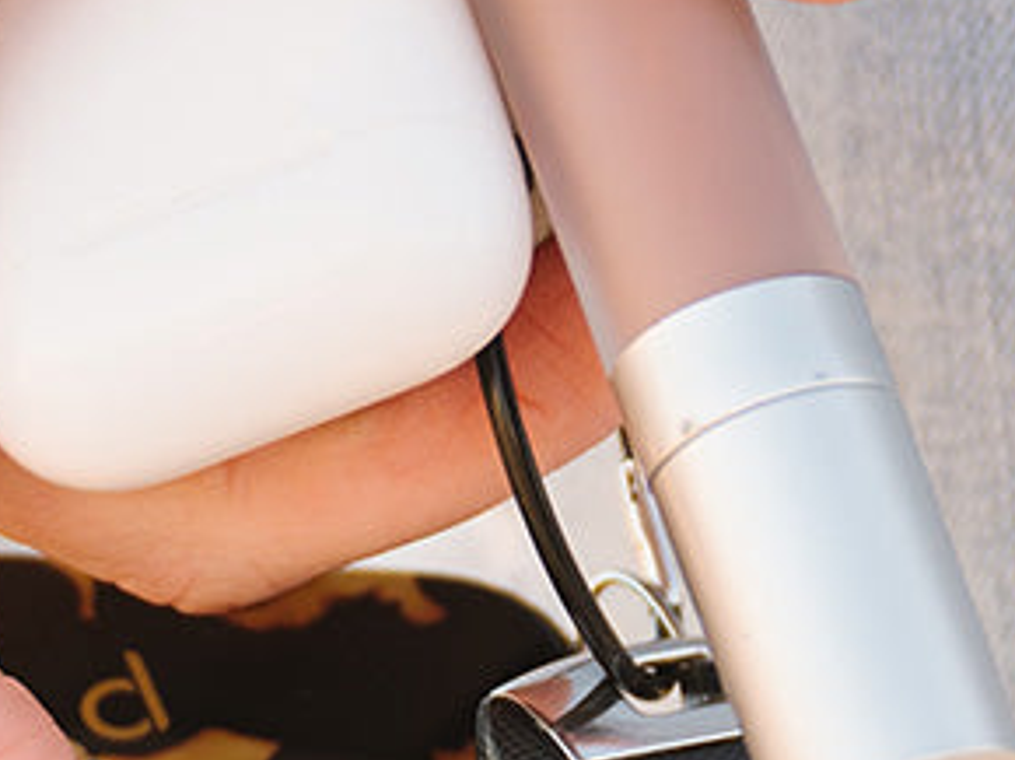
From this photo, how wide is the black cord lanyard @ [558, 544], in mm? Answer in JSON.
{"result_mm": 3}
